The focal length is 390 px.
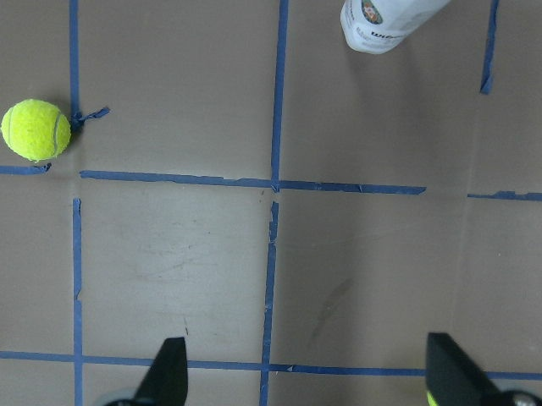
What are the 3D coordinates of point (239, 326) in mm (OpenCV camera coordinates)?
(-46, 160, 502)

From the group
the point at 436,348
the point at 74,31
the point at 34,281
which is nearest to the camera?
the point at 436,348

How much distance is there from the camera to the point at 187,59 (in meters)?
0.457

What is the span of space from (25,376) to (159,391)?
1.704 ft

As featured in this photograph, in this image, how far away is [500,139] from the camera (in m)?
0.474

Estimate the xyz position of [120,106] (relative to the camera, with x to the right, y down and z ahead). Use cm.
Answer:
(-18.2, -11.4, 46.3)

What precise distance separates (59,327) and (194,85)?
35.1cm

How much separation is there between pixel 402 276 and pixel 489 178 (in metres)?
0.161

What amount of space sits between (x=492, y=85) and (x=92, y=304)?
1.836 feet

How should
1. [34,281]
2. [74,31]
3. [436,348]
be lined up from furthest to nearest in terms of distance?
[34,281], [74,31], [436,348]

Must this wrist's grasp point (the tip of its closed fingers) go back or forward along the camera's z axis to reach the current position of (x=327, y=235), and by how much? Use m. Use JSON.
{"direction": "forward", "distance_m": 0.327}

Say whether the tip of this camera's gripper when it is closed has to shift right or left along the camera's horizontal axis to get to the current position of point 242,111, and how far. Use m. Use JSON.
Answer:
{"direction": "left", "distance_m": 0.050}

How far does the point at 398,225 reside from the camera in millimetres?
487

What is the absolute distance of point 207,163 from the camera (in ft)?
1.553

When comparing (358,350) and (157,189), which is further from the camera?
(358,350)

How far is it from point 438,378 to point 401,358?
0.417 m

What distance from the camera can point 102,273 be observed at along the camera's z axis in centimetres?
49.0

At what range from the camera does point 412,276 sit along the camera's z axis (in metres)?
0.496

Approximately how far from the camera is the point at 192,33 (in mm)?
453

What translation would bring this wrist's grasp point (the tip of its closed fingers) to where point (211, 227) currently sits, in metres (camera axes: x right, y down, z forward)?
(-0.090, -0.028, 0.324)

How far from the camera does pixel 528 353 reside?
20.22 inches

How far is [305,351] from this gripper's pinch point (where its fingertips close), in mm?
374

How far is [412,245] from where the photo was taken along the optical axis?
0.491 m

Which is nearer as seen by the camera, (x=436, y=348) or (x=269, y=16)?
(x=436, y=348)

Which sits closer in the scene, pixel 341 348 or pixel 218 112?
pixel 218 112

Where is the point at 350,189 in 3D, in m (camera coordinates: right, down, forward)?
(0.092, -0.016, 0.480)

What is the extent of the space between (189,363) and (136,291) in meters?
0.116
